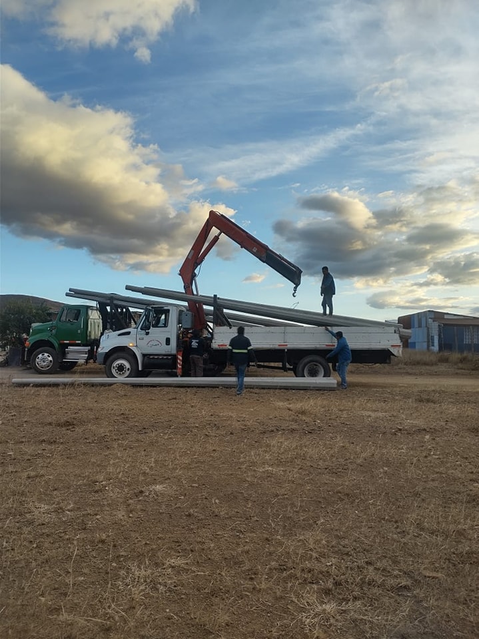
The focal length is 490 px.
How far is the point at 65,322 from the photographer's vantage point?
17578 mm

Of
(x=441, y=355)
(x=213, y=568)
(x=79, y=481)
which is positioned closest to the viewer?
(x=213, y=568)

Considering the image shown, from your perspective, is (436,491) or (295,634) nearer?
(295,634)

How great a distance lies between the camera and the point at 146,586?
11.2 ft

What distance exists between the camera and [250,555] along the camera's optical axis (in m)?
3.89

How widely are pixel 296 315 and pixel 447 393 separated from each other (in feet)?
16.9

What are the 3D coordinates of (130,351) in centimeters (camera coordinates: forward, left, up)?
(1529, 336, -100)

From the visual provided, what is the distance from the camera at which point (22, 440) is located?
7453 mm

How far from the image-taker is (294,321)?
52.7 ft

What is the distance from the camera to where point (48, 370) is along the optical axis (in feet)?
56.6

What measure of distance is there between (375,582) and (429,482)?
241 cm

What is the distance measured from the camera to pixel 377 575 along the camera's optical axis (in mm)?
3621

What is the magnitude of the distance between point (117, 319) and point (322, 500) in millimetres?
14327

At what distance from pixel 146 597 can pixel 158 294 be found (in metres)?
14.4

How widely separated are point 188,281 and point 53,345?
5251 mm

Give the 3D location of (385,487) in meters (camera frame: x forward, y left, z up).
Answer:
(5.44, -1.61, -1.85)

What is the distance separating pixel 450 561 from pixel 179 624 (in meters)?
2.15

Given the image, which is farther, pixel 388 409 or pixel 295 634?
pixel 388 409

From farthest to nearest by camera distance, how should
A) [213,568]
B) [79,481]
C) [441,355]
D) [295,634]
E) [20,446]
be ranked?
[441,355] → [20,446] → [79,481] → [213,568] → [295,634]

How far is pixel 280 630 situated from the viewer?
9.97 feet

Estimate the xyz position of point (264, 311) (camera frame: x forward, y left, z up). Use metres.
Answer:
(16.14, -0.80, 0.27)

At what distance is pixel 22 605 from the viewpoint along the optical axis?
10.6 feet

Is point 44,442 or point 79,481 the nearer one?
point 79,481
